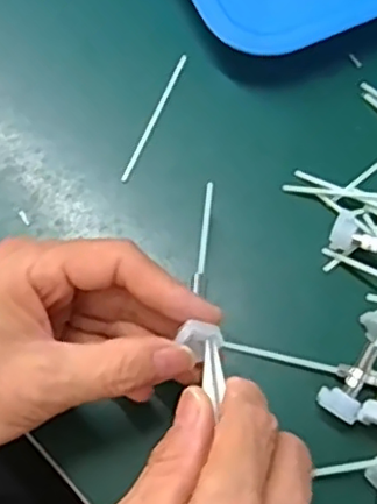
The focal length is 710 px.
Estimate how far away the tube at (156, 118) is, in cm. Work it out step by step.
Edge pixels: (186, 55), (122, 183)
Physical size ≈ 7.5 cm
Size in pixels = sqrt((186 - 122)^2 + (183 - 55)^2) = 143 px
Depth = focal length * physical size / size in pixels = 710 * 7.5 / 143 = 37.2 cm
